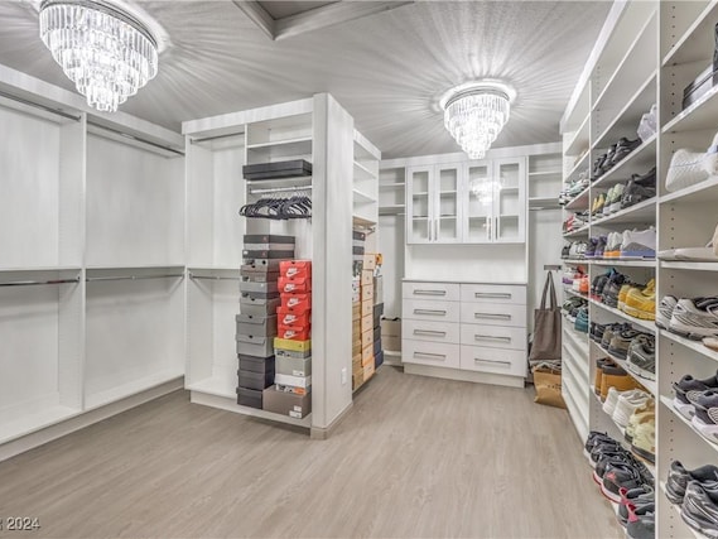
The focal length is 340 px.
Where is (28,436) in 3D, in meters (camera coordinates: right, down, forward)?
(-2.14, 1.08, 2.33)

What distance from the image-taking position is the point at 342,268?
8.85 feet

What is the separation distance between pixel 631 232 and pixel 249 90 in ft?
8.17

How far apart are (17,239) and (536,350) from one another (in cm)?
433

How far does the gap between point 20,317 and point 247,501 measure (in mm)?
2137

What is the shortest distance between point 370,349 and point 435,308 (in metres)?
0.84

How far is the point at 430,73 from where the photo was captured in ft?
7.15

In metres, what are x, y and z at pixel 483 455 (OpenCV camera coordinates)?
(0.81, 1.20, 2.20)

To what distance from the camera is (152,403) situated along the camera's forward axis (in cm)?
312

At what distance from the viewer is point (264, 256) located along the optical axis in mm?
2609

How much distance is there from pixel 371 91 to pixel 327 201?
84 cm

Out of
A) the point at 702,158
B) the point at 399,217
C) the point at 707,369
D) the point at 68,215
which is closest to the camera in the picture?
the point at 702,158

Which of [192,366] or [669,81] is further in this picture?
[192,366]

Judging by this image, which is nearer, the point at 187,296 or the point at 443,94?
the point at 443,94

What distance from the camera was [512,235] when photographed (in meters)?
3.57

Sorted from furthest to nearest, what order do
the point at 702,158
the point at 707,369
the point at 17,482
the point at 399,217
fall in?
the point at 399,217 > the point at 17,482 > the point at 707,369 > the point at 702,158

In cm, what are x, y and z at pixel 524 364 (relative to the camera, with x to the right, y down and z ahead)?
(162, 93, 330)

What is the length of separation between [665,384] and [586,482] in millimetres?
1049

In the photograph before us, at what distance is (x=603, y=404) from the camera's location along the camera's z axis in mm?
1819

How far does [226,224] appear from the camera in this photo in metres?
3.23

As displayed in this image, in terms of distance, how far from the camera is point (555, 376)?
117 inches

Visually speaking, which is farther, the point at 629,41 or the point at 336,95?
the point at 336,95

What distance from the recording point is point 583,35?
1782 mm
